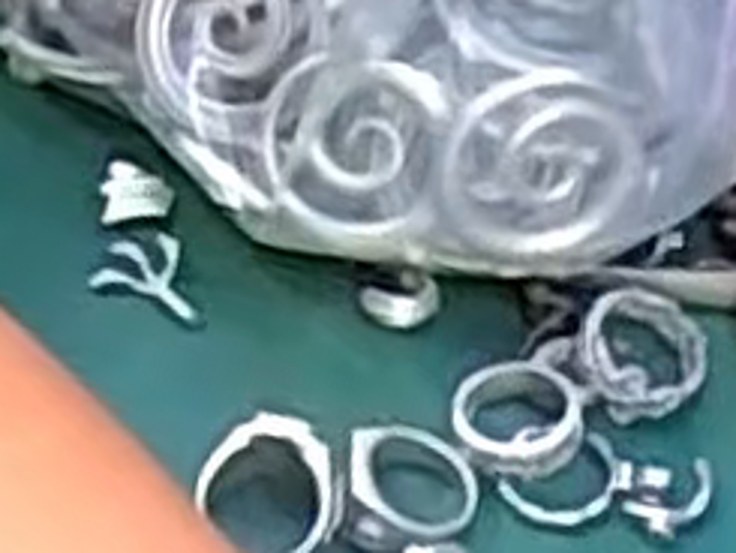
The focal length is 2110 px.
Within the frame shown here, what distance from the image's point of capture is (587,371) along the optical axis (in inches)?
15.27

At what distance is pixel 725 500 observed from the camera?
37.9 centimetres

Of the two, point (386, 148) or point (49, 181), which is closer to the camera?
point (386, 148)

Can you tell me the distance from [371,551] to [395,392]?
1.35 inches

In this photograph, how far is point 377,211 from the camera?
1.267ft

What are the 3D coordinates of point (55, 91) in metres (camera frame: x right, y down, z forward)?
(-0.065, -0.038, 0.433)

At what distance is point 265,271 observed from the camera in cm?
40.6

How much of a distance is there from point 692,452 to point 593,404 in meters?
0.02

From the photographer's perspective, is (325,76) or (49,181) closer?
(325,76)

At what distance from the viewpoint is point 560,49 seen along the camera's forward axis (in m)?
0.38

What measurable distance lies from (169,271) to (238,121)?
3.3 centimetres

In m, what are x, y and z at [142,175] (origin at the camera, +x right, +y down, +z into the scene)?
(-0.044, -0.020, 0.414)

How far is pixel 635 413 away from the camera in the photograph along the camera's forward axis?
0.38 metres

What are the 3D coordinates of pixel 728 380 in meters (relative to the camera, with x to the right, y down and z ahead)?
(0.067, 0.019, 0.394)

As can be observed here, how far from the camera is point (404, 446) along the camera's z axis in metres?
0.37

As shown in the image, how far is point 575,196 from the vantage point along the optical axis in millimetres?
380

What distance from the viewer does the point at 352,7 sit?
392 mm

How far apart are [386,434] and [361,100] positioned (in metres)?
0.06

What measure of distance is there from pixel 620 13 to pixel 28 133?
13.0cm
